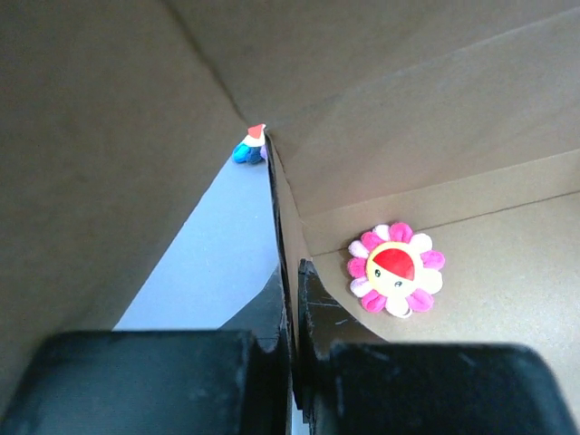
Teleop here, how wide is the flower toy at (395, 266) so I can set the jaws?
6.4 cm

